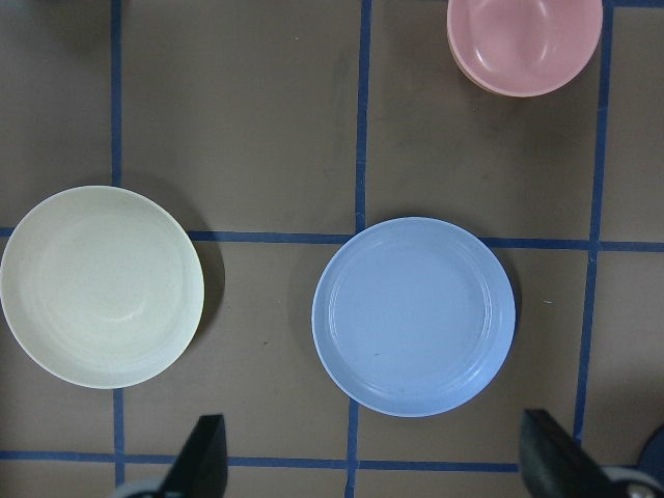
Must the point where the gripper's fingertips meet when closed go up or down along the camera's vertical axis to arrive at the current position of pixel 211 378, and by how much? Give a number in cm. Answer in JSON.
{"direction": "down", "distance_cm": 7.8}

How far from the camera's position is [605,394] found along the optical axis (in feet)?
1.664

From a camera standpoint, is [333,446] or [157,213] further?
[333,446]

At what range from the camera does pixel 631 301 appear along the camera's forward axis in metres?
0.498

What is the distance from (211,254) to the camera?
494 millimetres

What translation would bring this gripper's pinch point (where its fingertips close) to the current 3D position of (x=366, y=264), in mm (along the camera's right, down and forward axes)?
(21, -43, 327)

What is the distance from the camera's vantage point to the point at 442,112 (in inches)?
18.98

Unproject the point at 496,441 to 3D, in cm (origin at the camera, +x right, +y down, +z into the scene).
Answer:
(17.3, 20.5, 51.3)

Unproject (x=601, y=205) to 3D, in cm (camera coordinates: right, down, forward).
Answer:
(27.1, -4.4, 48.9)

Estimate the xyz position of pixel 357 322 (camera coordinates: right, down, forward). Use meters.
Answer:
(0.024, 0.075, 0.495)

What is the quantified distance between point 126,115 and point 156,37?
8.2cm

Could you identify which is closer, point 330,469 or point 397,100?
point 397,100

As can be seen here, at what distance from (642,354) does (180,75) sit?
1.818 feet

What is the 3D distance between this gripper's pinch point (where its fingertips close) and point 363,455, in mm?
391

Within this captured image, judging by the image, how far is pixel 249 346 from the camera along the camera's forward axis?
50.3cm

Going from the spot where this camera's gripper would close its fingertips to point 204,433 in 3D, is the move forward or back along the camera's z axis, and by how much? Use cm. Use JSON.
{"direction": "back", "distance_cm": 2.8}

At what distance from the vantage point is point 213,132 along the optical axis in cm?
48.3

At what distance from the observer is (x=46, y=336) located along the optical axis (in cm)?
48.8

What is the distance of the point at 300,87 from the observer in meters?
0.480

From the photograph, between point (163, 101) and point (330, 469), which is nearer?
point (163, 101)

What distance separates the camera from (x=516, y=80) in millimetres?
465

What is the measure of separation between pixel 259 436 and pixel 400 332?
18.6 centimetres

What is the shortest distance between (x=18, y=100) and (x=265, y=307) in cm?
32.3

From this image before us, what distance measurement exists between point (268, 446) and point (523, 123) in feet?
1.395

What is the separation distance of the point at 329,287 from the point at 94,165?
0.875 feet
